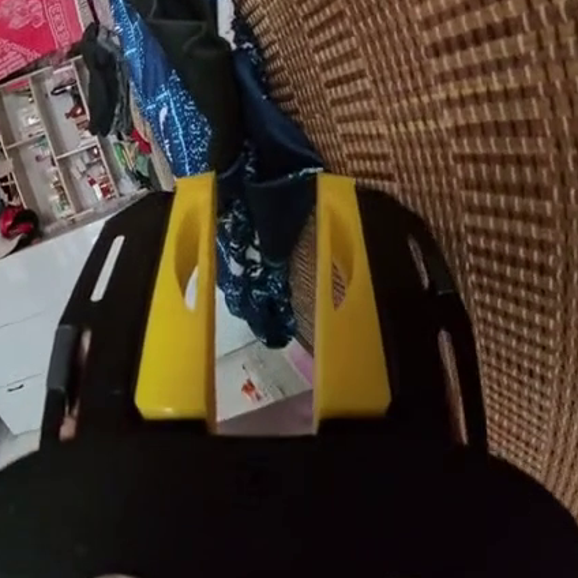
Prompt: need distance point (68, 128) to point (7, 222)
I need it in centimetres.
Response: 74.9

Prompt: need distance point (368, 21) to point (420, 411)
I need it in centimetres.
Response: 10.2

Prompt: need distance point (566, 336) to point (278, 175)
I need it in centimetres.
Response: 13.8

Prompt: Need the farther of point (68, 128) and point (420, 411) from the camera.
Response: point (68, 128)

